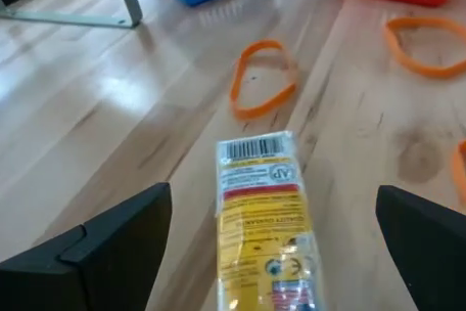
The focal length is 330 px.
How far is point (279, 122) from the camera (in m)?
0.181
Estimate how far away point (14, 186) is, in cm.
17.7
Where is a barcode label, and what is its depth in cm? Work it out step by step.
Position in the image: (255, 147)
Opposite edges: (227, 151), (283, 145)
Size in the image = √((283 − 227)² + (151 − 145)²) = 56 px
True size ≈ 2.5 cm
Depth = focal length × true size / size in the image = 330 × 2.5 / 56 = 14.7 cm
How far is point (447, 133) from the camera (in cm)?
15.7
